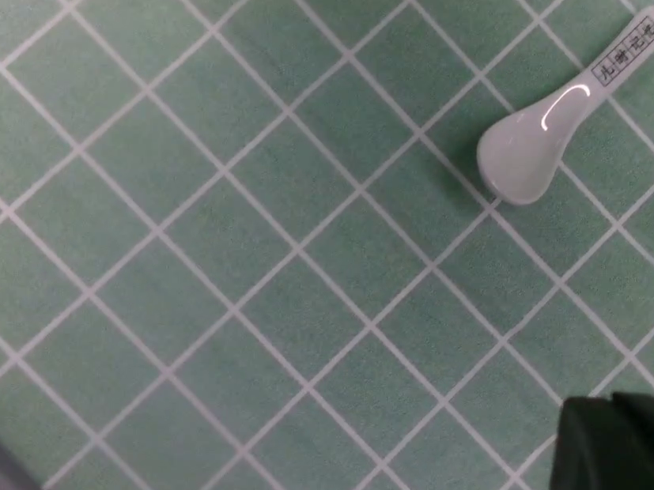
The depth of the spot at 406,176 is 333mm.
The z-distance from the camera to the spot at 190,460 is 317mm.
Judging by eye, the spot at 112,34 is 325mm from the camera.
The z-distance from the camera to the spot at 125,323 is 318mm.
The segment joining the spot at 190,460 and the spot at 406,176 has a length of 161mm.
Measured in 3D, the distance from the spot at 621,251 to the spot at 121,297 is 234mm.
